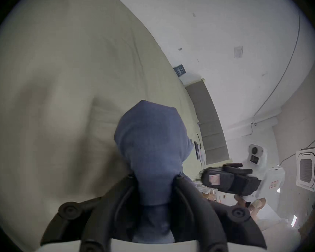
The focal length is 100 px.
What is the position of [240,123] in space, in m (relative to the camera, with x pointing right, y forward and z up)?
(3.933, 3.956, 0.126)

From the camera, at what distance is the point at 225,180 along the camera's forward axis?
138 millimetres

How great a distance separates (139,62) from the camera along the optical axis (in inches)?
10.15

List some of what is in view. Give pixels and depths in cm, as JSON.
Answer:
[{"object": "shirt", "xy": [150, 144], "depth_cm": 9.3}]

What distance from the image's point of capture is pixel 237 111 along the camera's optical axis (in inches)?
108.58

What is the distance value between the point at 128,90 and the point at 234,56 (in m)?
1.647

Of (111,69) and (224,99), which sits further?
(224,99)

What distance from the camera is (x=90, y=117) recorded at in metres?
0.100

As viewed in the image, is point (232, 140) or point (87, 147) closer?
point (87, 147)

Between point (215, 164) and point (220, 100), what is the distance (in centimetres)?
165.4

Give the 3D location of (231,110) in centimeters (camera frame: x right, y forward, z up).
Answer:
(221.3, 263.2, 47.1)

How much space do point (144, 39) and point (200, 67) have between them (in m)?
1.100

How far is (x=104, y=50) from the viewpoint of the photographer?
0.138 meters

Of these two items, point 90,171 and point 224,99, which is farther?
point 224,99

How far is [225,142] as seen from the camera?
103.6 cm

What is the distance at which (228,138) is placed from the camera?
4.333 metres

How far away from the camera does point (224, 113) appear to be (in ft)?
9.015

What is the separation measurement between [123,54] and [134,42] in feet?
0.467
